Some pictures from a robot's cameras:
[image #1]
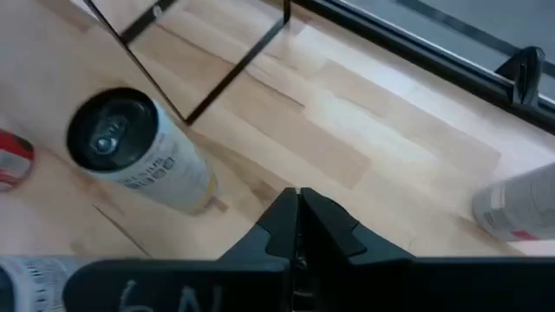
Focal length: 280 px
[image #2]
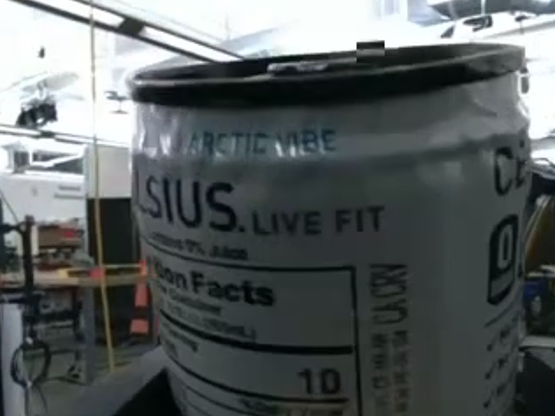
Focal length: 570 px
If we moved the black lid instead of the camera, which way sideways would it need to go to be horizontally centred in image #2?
left

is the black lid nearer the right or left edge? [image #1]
left

